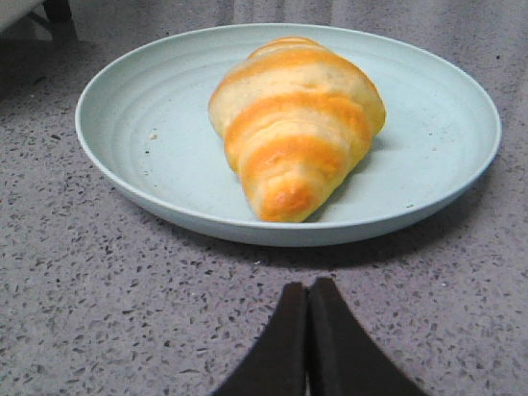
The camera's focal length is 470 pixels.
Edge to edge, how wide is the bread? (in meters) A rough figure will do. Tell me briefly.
That'd be about 0.08 meters.
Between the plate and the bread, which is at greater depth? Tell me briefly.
That's the plate.
